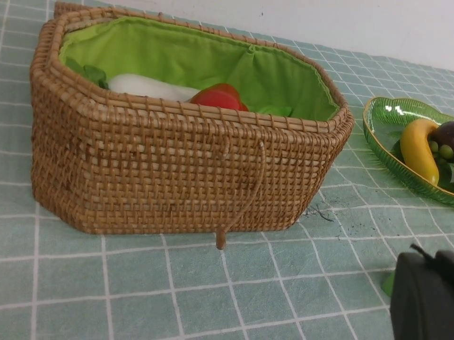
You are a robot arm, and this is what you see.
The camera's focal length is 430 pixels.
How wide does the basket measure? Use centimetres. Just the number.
24.3

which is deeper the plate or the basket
plate

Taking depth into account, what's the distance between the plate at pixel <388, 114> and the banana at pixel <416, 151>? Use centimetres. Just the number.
11.2

